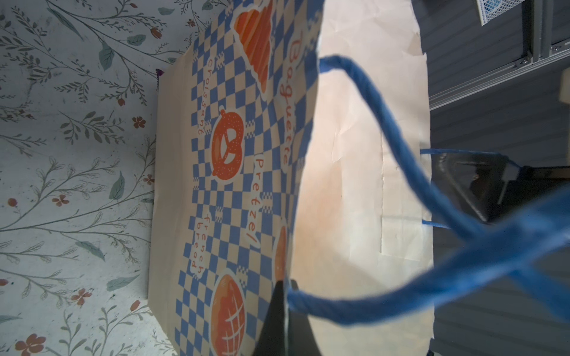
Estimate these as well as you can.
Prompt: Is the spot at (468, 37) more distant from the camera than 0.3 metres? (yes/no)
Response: yes

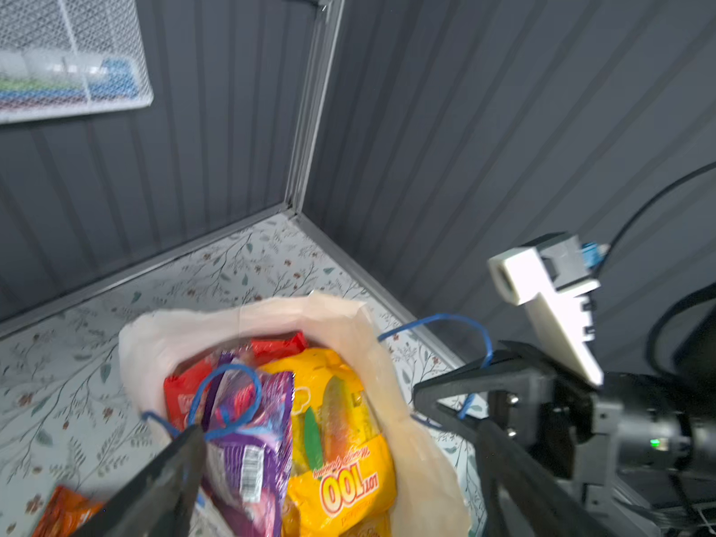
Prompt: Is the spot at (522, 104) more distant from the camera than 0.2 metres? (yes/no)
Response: yes

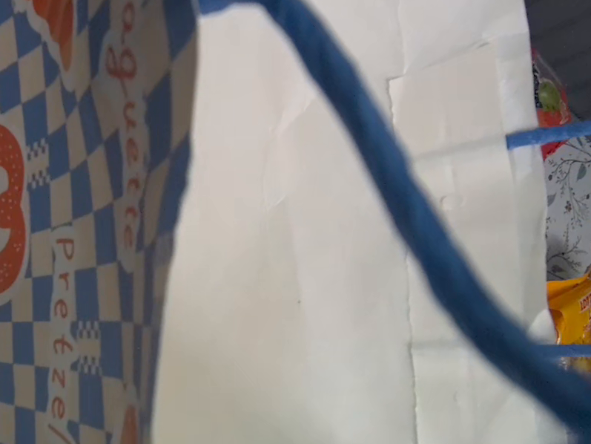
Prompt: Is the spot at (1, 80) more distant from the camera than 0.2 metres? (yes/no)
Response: no

